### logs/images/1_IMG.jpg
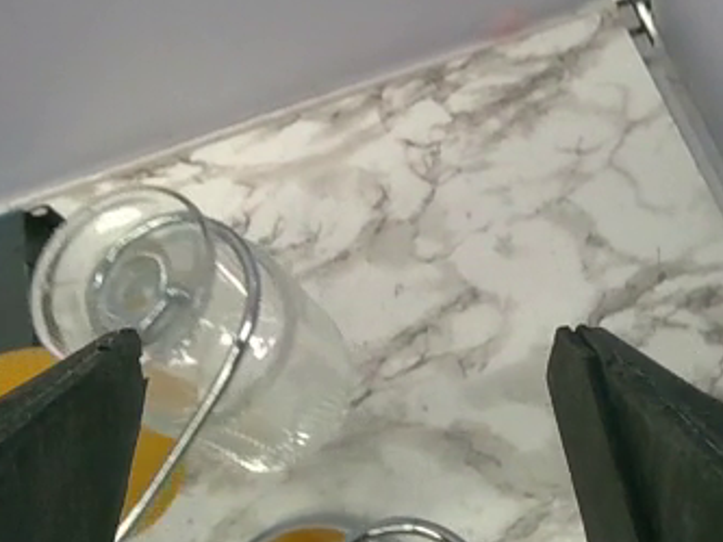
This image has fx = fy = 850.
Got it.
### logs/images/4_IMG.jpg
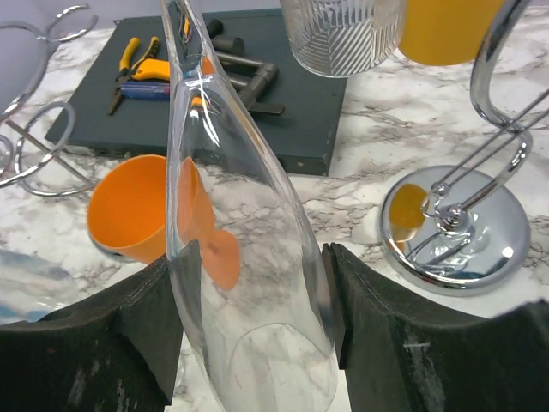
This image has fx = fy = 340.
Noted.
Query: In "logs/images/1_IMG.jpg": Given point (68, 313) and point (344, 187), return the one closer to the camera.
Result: Point (68, 313), I think.
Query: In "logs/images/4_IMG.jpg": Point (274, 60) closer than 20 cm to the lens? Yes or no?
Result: No
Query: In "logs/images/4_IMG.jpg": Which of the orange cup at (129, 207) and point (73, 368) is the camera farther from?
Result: I think the orange cup at (129, 207).
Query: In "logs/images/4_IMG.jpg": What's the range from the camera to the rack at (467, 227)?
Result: It's 34.1 cm away.
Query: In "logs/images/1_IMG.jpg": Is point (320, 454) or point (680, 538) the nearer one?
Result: Point (680, 538) is nearer.
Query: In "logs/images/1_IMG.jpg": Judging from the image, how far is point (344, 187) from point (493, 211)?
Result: I'd say 11.2 cm.
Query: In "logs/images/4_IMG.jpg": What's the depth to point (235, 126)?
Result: I'd say 9.5 cm.
